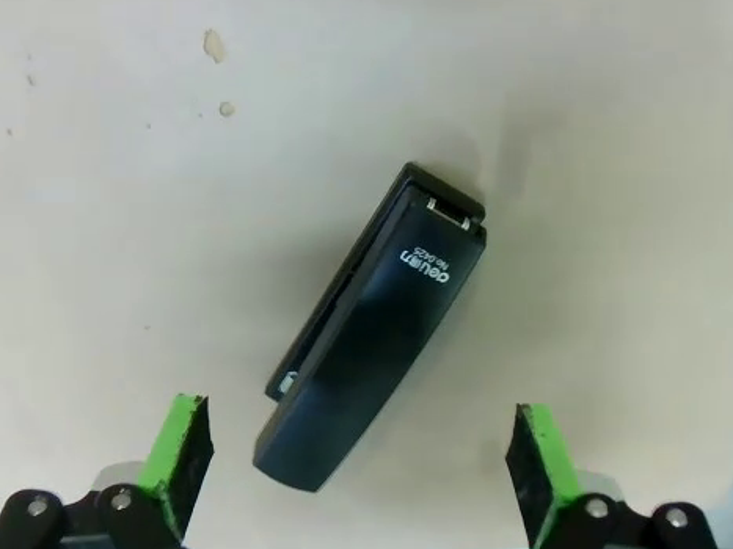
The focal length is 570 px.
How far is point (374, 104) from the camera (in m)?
0.185
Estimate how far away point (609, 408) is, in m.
0.226
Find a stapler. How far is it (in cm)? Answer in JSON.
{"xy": [372, 323], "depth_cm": 17.2}
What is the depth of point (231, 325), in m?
0.232
